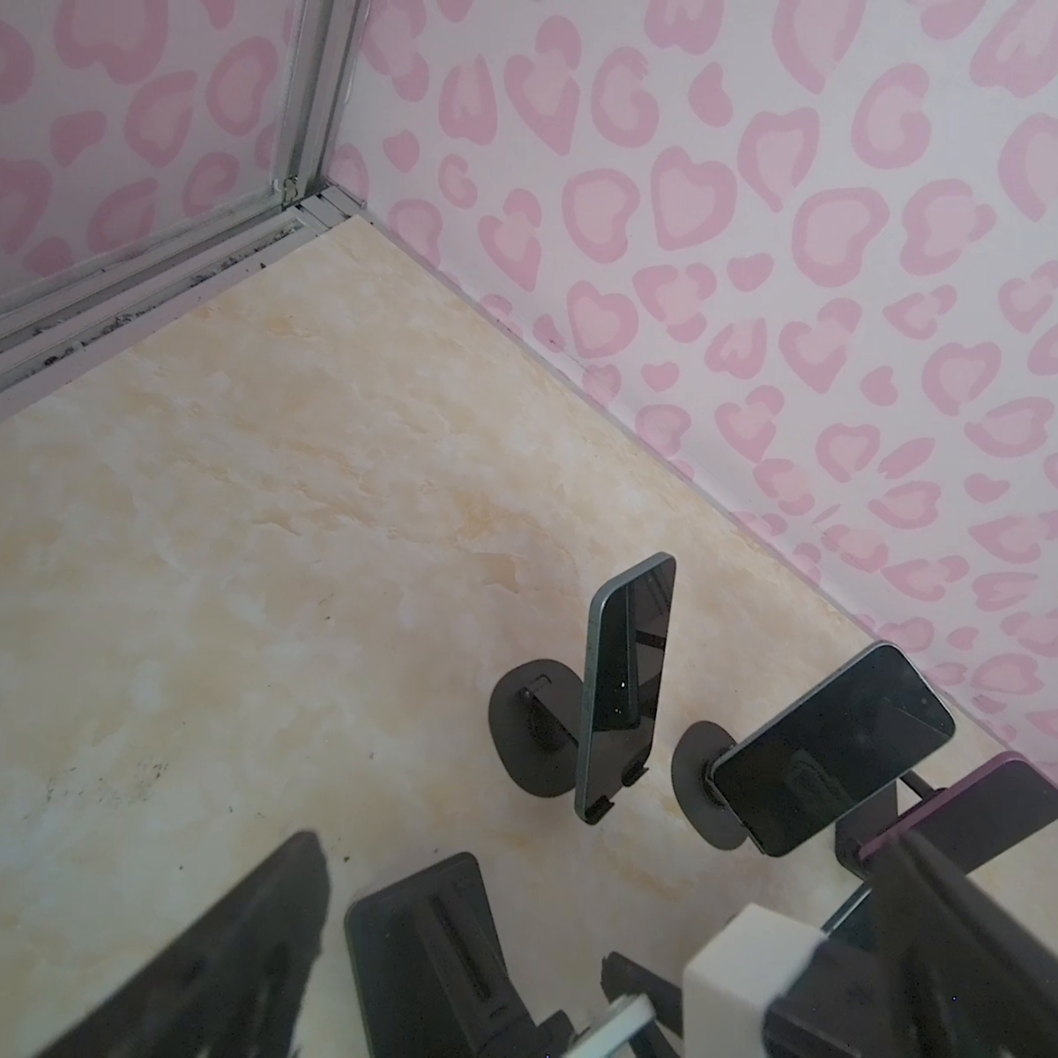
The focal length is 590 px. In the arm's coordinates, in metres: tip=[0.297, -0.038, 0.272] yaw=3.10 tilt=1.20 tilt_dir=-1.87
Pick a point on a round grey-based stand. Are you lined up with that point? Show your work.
Round grey-based stand: pixel (706, 740)
Spot straight below the gripper: (271, 966)
Error right in the image ≈ 0.273 m
Error up in the image ≈ 0.142 m
Image right, in the arm's axes = (cos(yaw), sin(yaw)) = (cos(3.10), sin(3.10)) = (-0.999, 0.042)
Image up, in the arm's axes = (-sin(yaw), cos(yaw)) = (-0.042, -0.999)
Move = error right × image right + error up × image up = 0.273 × (-0.999, 0.042) + 0.142 × (-0.042, -0.999) = (-0.279, -0.130) m
New position = tip + move = (0.297, -0.038) + (-0.279, -0.130) = (0.018, -0.168) m
Length of the move = √((-0.279)² + (-0.130)²) = 0.308 m
Lined up (within 0.02 m)? 0.308 ≥ 0.02, so no
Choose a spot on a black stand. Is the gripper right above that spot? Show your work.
Black stand: pixel (536, 696)
Spot straight below the gripper: (271, 966)
Error right in the image ≈ 0.114 m
Error up in the image ≈ 0.137 m
Image right, in the arm's axes = (cos(yaw), sin(yaw)) = (cos(3.10), sin(3.10)) = (-0.999, 0.042)
Image up, in the arm's axes = (-sin(yaw), cos(yaw)) = (-0.042, -0.999)
Move = error right × image right + error up × image up = 0.114 × (-0.999, 0.042) + 0.137 × (-0.042, -0.999) = (-0.120, -0.132) m
New position = tip + move = (0.297, -0.038) + (-0.120, -0.132) = (0.177, -0.170) m
Length of the move = √((-0.120)² + (-0.132)²) = 0.178 m
Lined up (within 0.02 m)? 0.178 ≥ 0.02, so no
